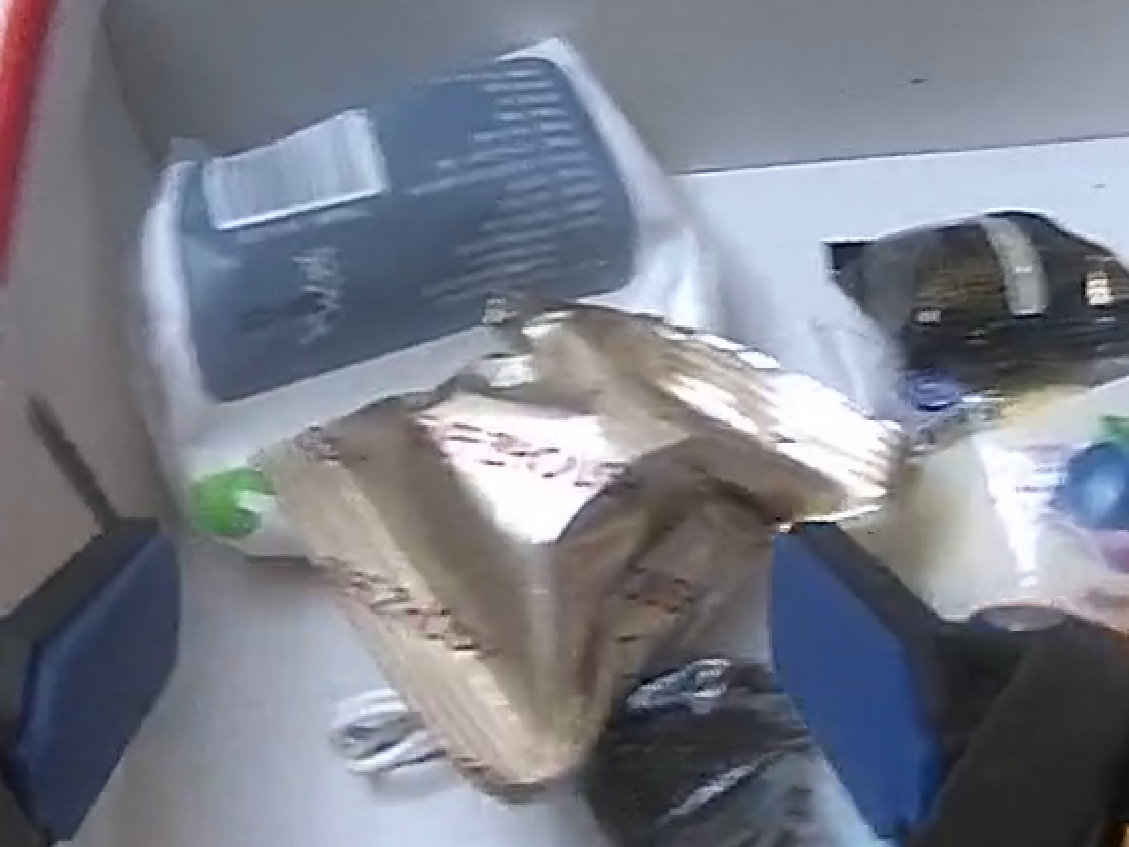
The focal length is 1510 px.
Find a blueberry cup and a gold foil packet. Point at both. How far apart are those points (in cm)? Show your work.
Blueberry cup: pixel (1121, 490), depth ≈ 25.0 cm
Gold foil packet: pixel (596, 500), depth ≈ 24.1 cm
Difference in the image plane ≈ 9.6 cm
Depth difference = 25.0 - 24.1 = 0.9 cm
Distance = sqrt(difference in the image plane^2 + depth difference^2) = sqrt(9.6^2 + 0.9^2) = 9.6 cm
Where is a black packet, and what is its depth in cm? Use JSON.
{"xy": [1010, 288], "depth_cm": 27.4}
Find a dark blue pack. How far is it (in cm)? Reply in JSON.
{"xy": [415, 217], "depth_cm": 28.5}
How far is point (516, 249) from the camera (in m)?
0.291
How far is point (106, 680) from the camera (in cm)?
11.3
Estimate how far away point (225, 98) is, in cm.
33.1
